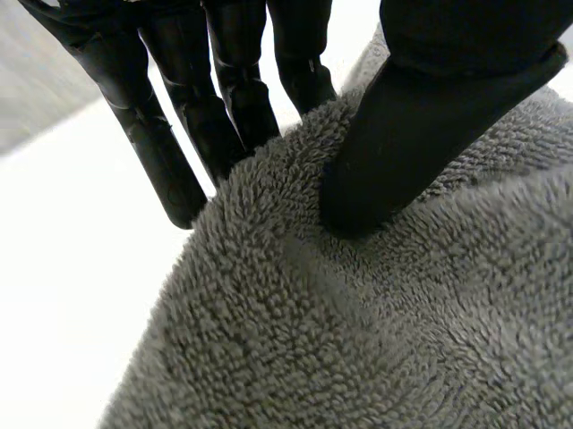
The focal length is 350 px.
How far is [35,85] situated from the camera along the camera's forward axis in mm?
523

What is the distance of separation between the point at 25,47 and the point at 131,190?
12.91 inches

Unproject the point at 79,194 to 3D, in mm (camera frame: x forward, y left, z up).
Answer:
(396, 236, 26)

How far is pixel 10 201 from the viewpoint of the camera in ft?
1.398

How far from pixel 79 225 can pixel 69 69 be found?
34.6 cm

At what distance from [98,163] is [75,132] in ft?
0.490

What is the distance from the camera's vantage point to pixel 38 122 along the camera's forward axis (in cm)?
53.7

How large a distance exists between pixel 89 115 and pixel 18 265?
35.1 centimetres

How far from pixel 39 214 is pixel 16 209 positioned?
0.050 m

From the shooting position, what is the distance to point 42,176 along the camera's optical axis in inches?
18.04

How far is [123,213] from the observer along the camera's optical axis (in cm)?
35.4

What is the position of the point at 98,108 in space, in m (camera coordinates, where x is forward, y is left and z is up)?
(0.598, 0.323, 0.187)

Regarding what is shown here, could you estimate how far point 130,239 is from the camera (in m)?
0.328

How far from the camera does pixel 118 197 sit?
37.2 cm

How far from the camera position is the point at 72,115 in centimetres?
56.9

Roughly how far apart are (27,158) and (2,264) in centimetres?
25.9

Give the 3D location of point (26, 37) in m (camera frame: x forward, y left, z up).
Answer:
(0.503, 0.377, 0.260)

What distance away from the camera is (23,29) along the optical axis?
50.0 centimetres
